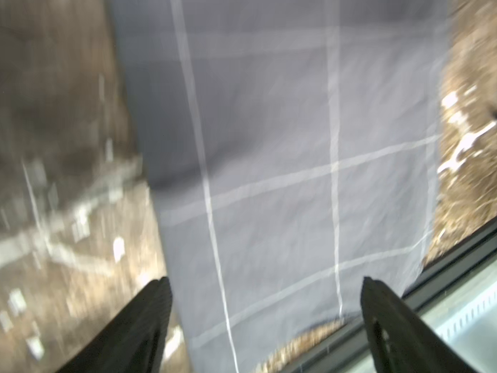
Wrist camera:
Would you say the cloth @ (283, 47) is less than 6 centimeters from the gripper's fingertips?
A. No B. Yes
A.
